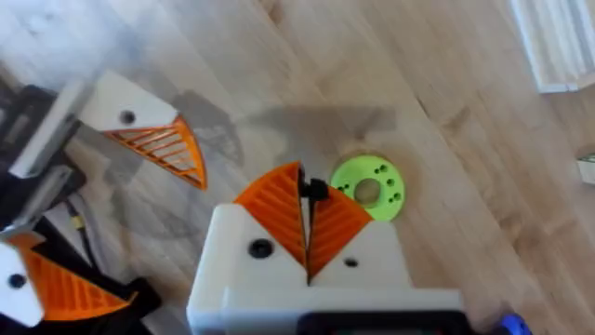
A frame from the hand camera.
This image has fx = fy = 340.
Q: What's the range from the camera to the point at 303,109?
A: 40.2 cm
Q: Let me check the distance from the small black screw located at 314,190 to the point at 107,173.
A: 32.4 cm
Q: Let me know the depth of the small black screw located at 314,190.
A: 17.7 cm
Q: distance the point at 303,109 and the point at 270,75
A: 5.5 cm
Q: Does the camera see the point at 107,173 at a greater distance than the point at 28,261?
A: yes
